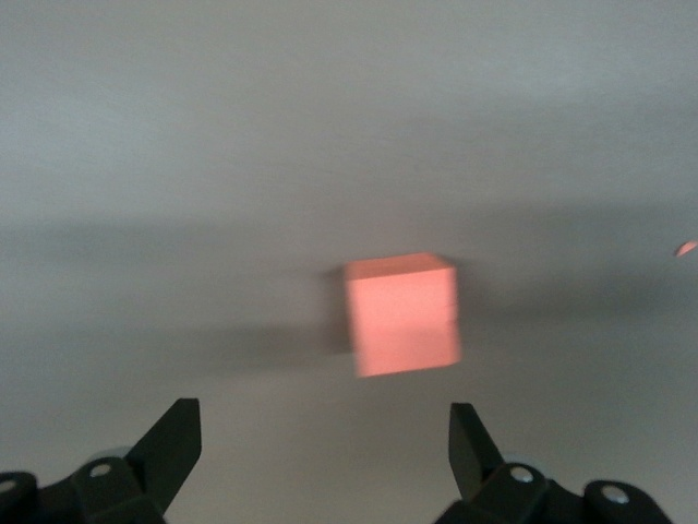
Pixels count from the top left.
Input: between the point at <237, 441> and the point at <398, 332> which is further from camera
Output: point at <237, 441>
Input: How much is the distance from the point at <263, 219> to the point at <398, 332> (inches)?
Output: 4.7
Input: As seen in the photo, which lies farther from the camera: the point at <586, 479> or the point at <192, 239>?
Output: point at <586, 479>
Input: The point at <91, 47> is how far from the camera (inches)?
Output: 10.4
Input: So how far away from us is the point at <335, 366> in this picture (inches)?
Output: 12.4
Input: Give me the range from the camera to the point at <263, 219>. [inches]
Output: 11.4
